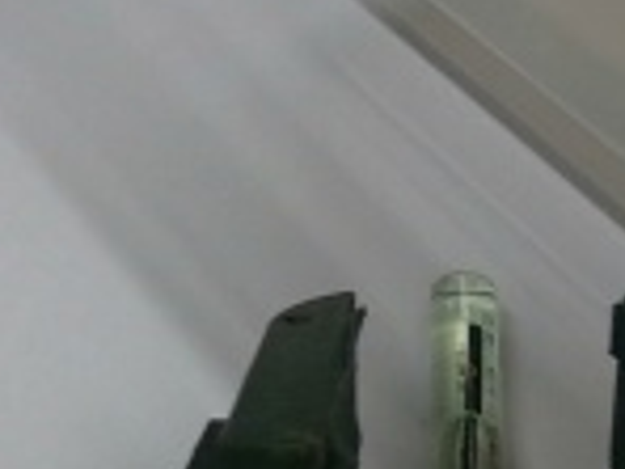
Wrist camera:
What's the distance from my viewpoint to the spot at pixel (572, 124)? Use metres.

0.164 metres.

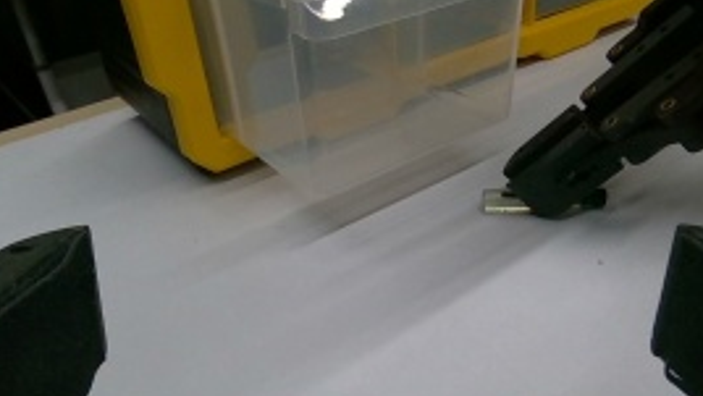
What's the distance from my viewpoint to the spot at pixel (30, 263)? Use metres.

0.076 metres.

